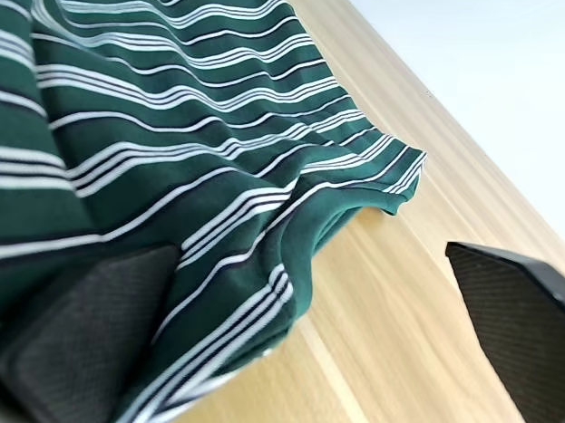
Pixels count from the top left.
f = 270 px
Query: whats closer to the camera the point at column 226, row 244 or the point at column 118, row 284
Result: point at column 118, row 284
Query: how far away is the point at column 422, row 262 from the point at column 226, row 244
Use m. Number only.
Result: 0.159
Query: Give the 3D distance separating the point at column 434, row 296 and the point at column 118, row 284. Use m. Number only.
Result: 0.183
Query: Let me check the distance from the point at column 140, row 394 to the point at column 43, row 183. Use m. Number only.
Result: 0.066
Query: What's the z-distance of the point at column 434, row 296 from the camera, in m? Number only.
Result: 0.177
Query: At what distance from the camera does the point at column 152, row 349 appear, in m? Number only.
Result: 0.071
Query: Compute the depth of the point at column 43, row 183 in camera coordinates. Use m. Number only.
Result: 0.082
